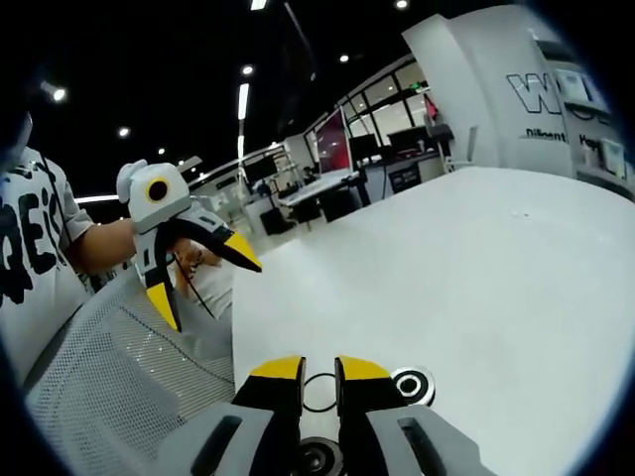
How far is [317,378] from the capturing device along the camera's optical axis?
0.181m

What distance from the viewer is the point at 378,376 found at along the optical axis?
0.078 m

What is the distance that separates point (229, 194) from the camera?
13.877ft

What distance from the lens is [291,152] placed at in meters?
4.634

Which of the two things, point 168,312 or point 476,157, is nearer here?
point 168,312

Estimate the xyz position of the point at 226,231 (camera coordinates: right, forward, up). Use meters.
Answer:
(-0.099, 0.208, 0.022)

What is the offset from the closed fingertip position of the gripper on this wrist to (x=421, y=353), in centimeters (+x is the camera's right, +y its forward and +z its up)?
(9.2, 3.9, -3.4)

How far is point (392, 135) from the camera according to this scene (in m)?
2.668

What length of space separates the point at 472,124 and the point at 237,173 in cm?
461.0

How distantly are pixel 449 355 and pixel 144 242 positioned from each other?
33.0 cm

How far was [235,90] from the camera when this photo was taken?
2146mm

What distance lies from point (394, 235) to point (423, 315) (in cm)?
23.5

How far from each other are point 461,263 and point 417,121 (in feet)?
10.927

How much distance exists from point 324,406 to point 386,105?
3.946 m

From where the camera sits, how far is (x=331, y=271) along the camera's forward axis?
14.54 inches

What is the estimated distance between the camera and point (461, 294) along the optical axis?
0.673 ft

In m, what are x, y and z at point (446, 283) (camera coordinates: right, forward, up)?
(0.165, 0.233, -0.040)

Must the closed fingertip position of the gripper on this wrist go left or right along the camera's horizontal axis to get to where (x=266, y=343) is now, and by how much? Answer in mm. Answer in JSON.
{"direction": "left", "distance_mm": 74}

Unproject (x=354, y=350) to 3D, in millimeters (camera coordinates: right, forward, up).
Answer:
(37, 199, -102)

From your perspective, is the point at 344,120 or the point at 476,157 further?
the point at 476,157

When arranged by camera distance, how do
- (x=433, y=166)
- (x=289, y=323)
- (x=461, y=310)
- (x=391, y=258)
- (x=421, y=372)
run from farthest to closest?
(x=433, y=166)
(x=391, y=258)
(x=289, y=323)
(x=461, y=310)
(x=421, y=372)

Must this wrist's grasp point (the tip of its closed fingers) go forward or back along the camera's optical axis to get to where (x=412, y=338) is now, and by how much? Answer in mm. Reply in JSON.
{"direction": "forward", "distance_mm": 59}

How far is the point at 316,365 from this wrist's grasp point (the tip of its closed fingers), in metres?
0.092

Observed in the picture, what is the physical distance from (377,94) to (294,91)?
146.0 centimetres

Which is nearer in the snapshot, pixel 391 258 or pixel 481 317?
pixel 481 317

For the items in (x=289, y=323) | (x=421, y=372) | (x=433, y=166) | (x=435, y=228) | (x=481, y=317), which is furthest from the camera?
(x=433, y=166)

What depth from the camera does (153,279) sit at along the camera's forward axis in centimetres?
14.6
